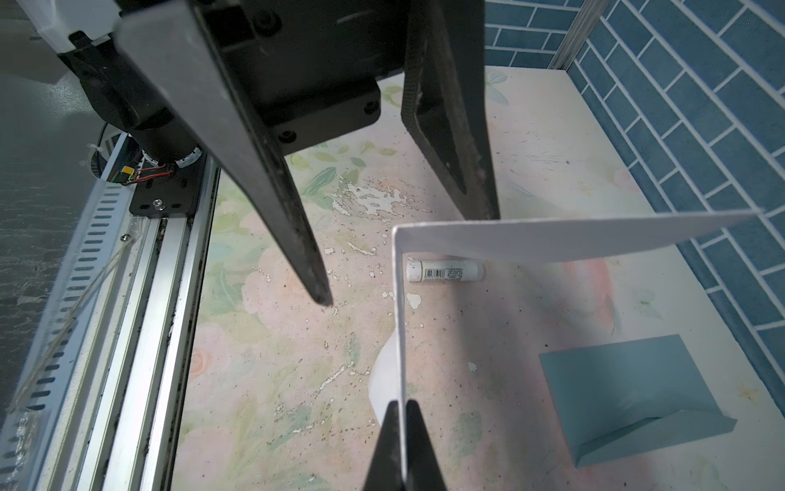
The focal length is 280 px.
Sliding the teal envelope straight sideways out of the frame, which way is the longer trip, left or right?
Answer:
left
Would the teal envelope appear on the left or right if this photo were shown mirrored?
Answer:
left
